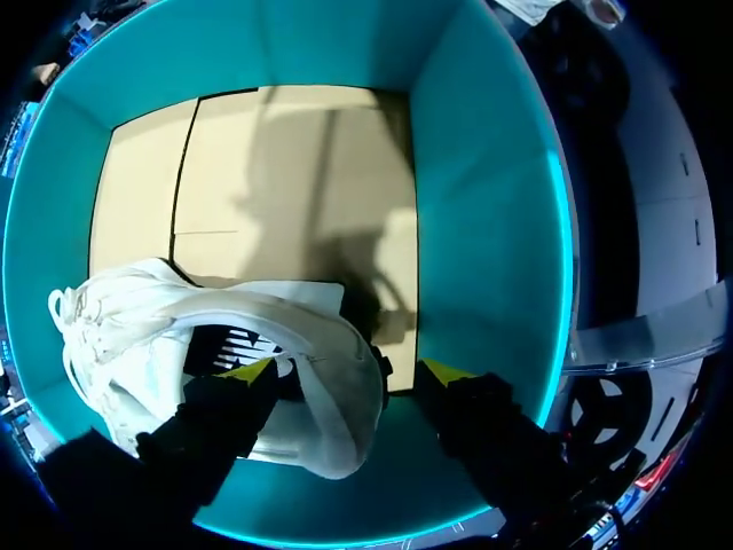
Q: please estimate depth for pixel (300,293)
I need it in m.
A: Around 0.168 m
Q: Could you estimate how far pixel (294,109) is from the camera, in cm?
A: Around 17.7 cm
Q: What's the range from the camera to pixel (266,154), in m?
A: Around 0.174 m
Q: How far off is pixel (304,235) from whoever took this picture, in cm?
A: Around 18.1 cm
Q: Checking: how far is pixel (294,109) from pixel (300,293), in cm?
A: Around 16.4 cm
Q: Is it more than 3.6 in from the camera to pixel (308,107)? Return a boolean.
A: True
